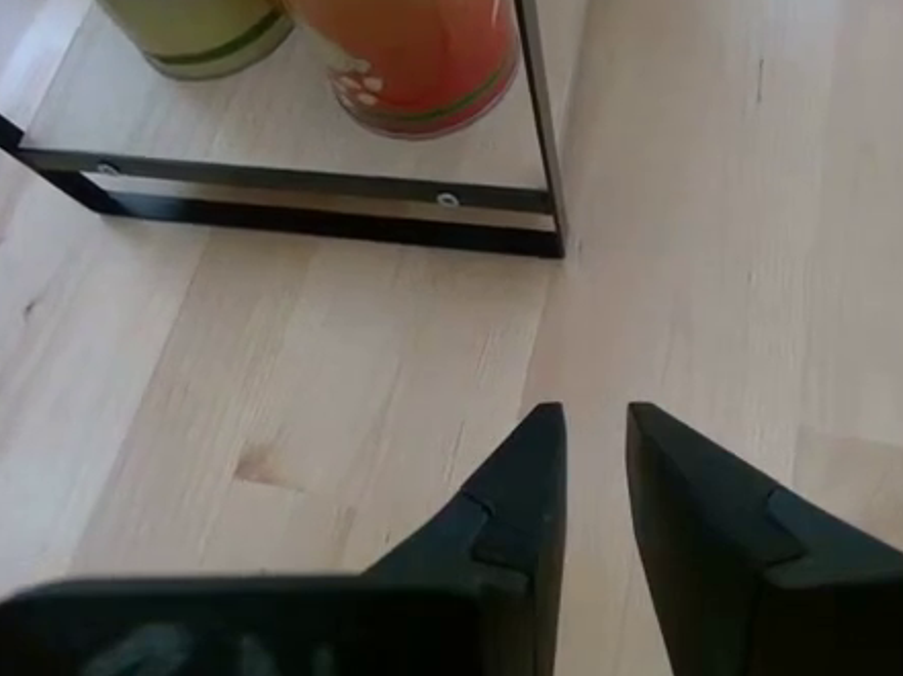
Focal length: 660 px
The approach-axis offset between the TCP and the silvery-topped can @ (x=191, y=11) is 14.1 centimeters.
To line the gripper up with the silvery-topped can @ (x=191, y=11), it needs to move 12.5 centimeters left.
